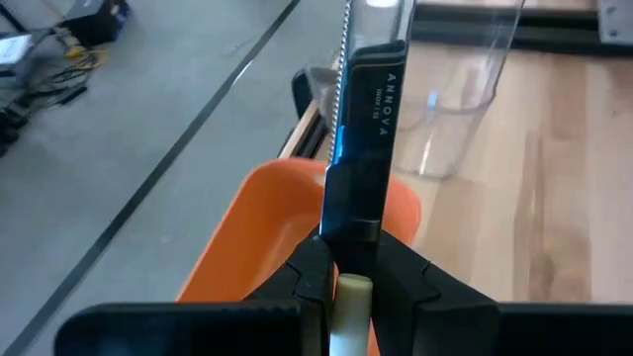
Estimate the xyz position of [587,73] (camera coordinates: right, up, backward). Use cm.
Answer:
(32.4, 13.0, -38.3)

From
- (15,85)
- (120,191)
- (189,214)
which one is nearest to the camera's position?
(189,214)

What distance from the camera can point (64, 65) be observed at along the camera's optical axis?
2.392m

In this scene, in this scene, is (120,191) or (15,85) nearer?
(120,191)

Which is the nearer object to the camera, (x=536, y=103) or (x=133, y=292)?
(x=536, y=103)

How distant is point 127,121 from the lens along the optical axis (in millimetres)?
1906

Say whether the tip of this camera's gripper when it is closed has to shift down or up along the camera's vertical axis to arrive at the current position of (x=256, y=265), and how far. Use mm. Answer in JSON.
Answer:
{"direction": "down", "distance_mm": 58}

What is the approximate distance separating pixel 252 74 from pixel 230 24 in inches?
27.91

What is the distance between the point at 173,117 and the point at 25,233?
906 mm

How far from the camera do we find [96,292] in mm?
1291

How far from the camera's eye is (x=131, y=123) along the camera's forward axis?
1.886 metres

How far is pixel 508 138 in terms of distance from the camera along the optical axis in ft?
1.142

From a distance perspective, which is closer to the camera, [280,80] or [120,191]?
[120,191]

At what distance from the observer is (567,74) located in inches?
15.25

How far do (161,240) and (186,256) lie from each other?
0.157m

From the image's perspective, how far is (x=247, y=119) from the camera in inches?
68.28

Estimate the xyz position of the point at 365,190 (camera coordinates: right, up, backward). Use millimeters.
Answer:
(11, -2, -80)

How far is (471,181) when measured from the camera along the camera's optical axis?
0.326m

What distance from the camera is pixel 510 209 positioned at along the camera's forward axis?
30.3cm

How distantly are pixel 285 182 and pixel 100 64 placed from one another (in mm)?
2750

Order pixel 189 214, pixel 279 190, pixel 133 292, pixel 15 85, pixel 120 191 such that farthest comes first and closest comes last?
pixel 15 85, pixel 120 191, pixel 189 214, pixel 133 292, pixel 279 190

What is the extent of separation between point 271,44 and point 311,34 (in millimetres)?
272

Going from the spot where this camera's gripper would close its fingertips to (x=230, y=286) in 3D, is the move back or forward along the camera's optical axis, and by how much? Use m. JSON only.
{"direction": "forward", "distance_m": 0.152}

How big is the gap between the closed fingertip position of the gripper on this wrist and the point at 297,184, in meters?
0.177

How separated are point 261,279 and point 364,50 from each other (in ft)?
0.856

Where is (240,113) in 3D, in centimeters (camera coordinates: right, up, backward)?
(-43.5, 37.6, -177.7)

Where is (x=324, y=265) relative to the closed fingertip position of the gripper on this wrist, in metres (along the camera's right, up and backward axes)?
(-0.009, -0.001, 0.035)
